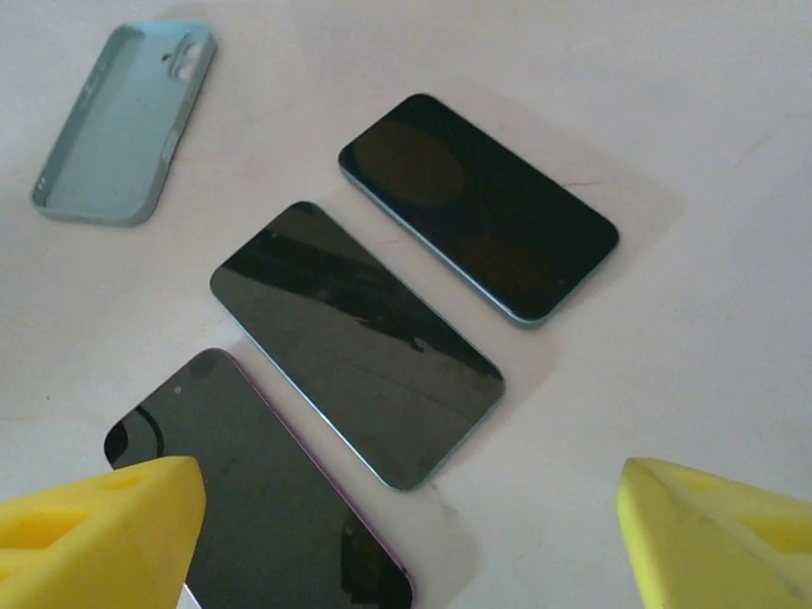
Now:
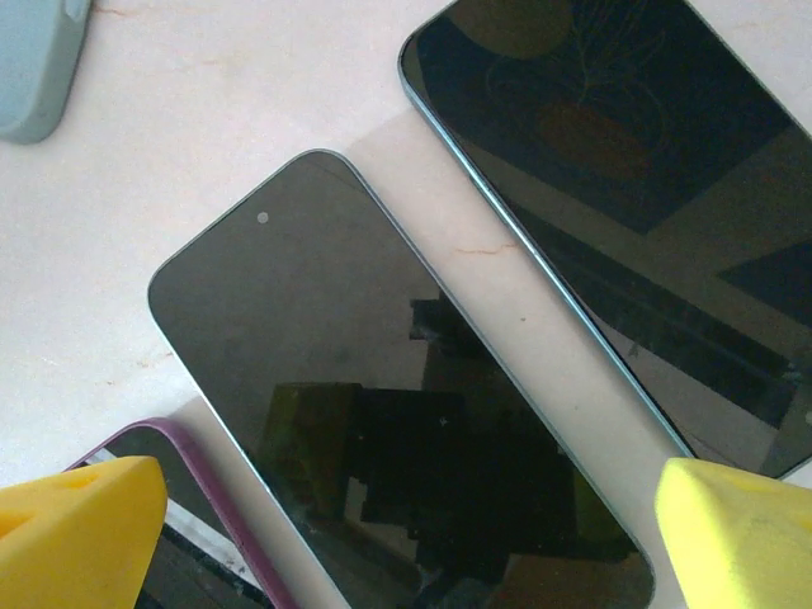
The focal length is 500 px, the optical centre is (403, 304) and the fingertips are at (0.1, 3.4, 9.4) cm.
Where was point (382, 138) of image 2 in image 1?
[333, 196]
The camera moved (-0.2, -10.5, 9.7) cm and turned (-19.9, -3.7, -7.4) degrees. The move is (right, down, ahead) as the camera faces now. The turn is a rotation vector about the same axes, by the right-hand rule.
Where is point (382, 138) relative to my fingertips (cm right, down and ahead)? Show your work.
Same point in image 1: (333, 196)
Lens distortion: small
With the camera's turn undone = (333, 196) rotated by (19.9, 3.7, 7.4) degrees = (387, -15)
Shift in y = -15 - 138 = -153 px
Pixels from centre = -15 - 304 = -319 px
Depth = (focal length · move down - pixels from centre · move ahead) / shift = (500 · (-10.5) - (-319) · 9.7) / (-153) = (-5250 - (-3094.3)) / (-153) = -2155.7 / (-153) = 14.1 cm
Right of the camera = (x - centre x) · depth / focal length = (382 - 403) · 14.1 / 500 = -0.6 cm
Down from the camera = (y - centre y) · depth / focal length = (138 - 304) · 14.1 / 500 = -4.7 cm
From the fingertips = (right, down, depth) - fingertips = (-0.6, -4.7, 14.1) - (0.1, 3.4, 9.4) = (-0.7, -8.1, 4.7) cm
Would the fingertips close on that exact spot? no
